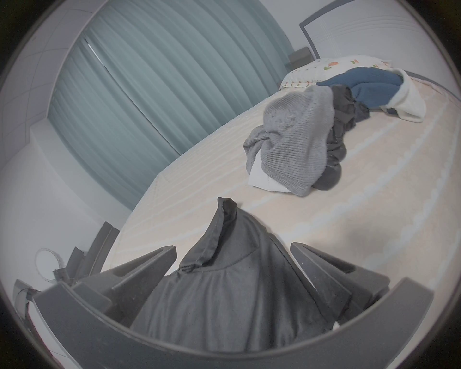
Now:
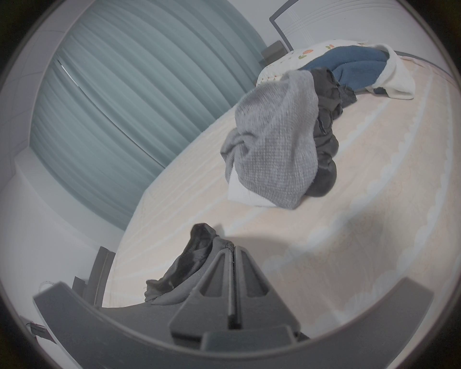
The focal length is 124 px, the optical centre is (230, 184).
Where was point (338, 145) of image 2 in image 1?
[346, 153]
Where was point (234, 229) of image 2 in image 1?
[250, 209]
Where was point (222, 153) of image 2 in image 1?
[245, 146]
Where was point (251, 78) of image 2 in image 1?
[275, 79]
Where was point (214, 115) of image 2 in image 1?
[235, 110]
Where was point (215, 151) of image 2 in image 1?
[235, 144]
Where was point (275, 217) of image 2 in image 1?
[287, 202]
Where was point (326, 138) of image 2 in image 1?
[336, 146]
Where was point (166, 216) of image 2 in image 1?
[183, 196]
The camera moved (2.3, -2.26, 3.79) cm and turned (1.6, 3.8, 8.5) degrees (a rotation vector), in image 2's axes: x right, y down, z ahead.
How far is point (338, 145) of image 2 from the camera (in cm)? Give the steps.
Same point in image 1: (346, 153)
Lens distortion: too large to triangulate
Estimated depth ≈ 14.8 cm
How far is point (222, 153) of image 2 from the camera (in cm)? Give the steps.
Same point in image 1: (245, 146)
Lens distortion: small
With the camera's turn undone = (245, 146) rotated by (-1.6, -3.8, -8.5) degrees = (231, 149)
Disparity in x = 231 − 222 = 9 px, too small to triangulate
Estimated depth ≈ 29.8 cm
